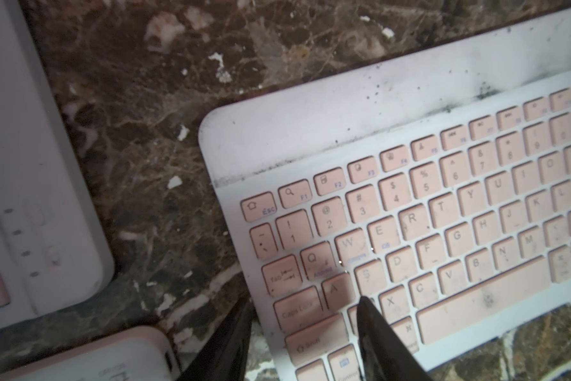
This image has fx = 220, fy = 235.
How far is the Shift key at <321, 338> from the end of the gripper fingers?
2.0 cm.
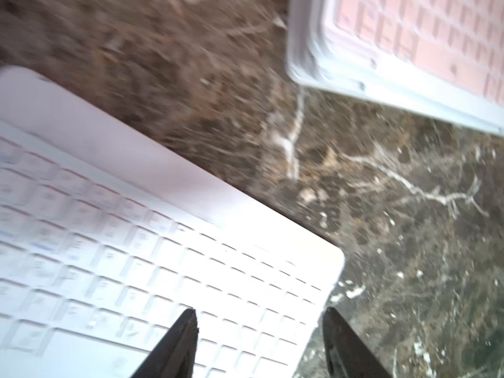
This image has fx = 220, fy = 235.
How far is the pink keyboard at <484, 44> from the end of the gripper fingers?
24.1 cm.
